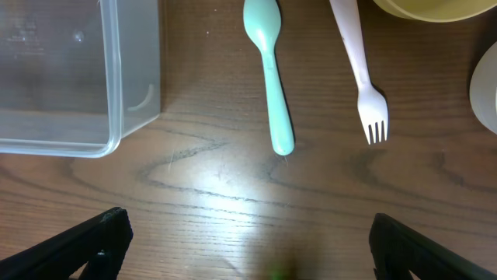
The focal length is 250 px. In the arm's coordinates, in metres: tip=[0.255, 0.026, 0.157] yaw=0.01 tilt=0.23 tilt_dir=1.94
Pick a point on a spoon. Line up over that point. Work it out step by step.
Spoon: pixel (269, 74)
Spot straight below the gripper: (260, 137)
Error right in the picture ~ 0.008 m
Error up in the picture ~ 0.063 m
Picture right, in the arm's axes = (cos(yaw), sin(yaw)) = (cos(0.01), sin(0.01)) = (1.000, 0.010)
Picture up, in the arm's axes = (-sin(yaw), cos(yaw)) = (-0.010, 1.000)
Move = error right * picture right + error up * picture up = 0.008 * (1.000, 0.010) + 0.063 * (-0.010, 1.000) = (0.007, 0.063) m
Target = tip + move = (0.255, 0.026) + (0.007, 0.063) = (0.262, 0.089) m
Distance to move = sqrt(0.007**2 + 0.063**2) = 0.063 m
Lined up already (within 0.02 m)? 0.063 >= 0.02, so no
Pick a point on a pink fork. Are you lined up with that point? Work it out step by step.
Pink fork: pixel (361, 71)
Spot straight below the gripper: (260, 137)
Error right in the picture ~ 0.093 m
Error up in the picture ~ 0.066 m
Picture right, in the arm's axes = (cos(yaw), sin(yaw)) = (cos(0.01), sin(0.01)) = (1.000, 0.010)
Picture up, in the arm's axes = (-sin(yaw), cos(yaw)) = (-0.010, 1.000)
Move = error right * picture right + error up * picture up = 0.093 * (1.000, 0.010) + 0.066 * (-0.010, 1.000) = (0.092, 0.067) m
Target = tip + move = (0.255, 0.026) + (0.092, 0.067) = (0.347, 0.093) m
Distance to move = sqrt(0.092**2 + 0.067**2) = 0.114 m
Lined up (within 0.02 m)? 0.114 >= 0.02, so no
